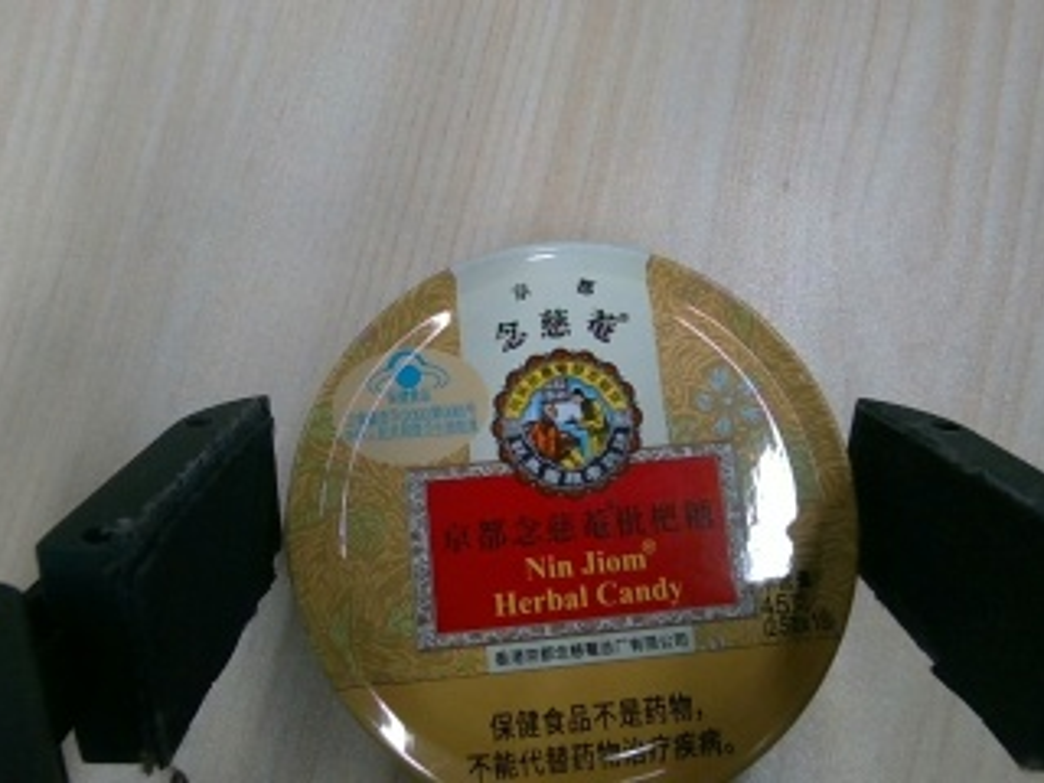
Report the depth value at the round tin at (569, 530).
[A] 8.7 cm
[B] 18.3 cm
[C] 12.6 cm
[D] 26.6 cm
A
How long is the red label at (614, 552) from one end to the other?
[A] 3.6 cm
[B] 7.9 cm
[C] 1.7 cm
A
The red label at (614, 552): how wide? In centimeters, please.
1.4 cm
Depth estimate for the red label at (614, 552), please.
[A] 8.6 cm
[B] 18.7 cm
A
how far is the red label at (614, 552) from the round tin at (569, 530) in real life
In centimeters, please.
0.6 cm
